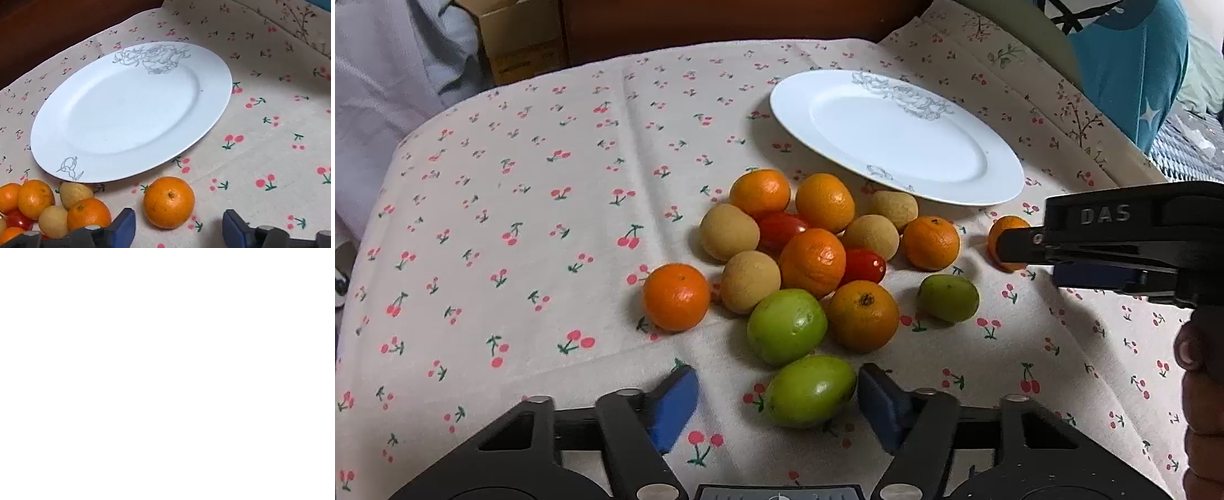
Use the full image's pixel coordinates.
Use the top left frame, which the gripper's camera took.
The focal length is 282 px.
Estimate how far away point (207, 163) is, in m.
0.206
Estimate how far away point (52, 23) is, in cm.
39.4
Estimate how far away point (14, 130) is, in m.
0.314
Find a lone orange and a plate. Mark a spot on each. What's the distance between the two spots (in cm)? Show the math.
Lone orange: pixel (169, 202), depth: about 16.8 cm
Plate: pixel (130, 113), depth: about 26.3 cm
Difference in the image plane: about 7.7 cm
Depth difference = 26.3 - 16.8 = 9.5 cm
Total distance = sqrt(difference in the image plane^2 + depth difference^2) = sqrt(7.7^2 + 9.5^2) = 12.2 cm
